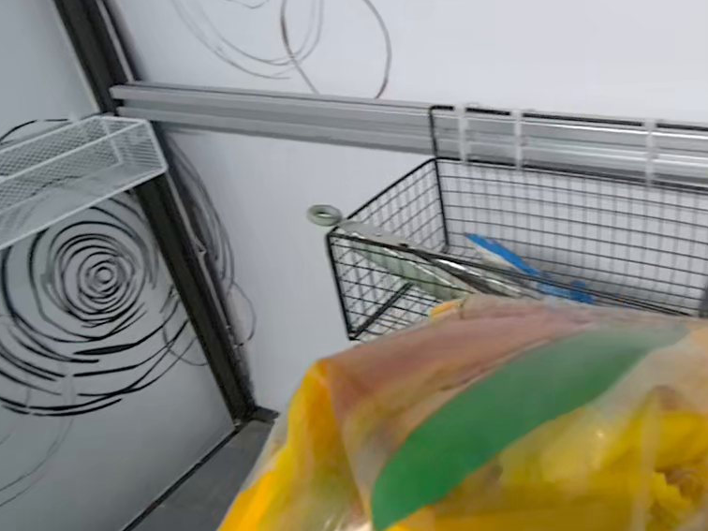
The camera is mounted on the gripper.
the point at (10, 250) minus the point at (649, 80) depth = 34 cm.
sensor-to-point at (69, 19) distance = 80 cm.
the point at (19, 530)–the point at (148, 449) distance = 16 cm.
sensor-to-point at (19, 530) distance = 81 cm.
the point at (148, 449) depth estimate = 92 cm.
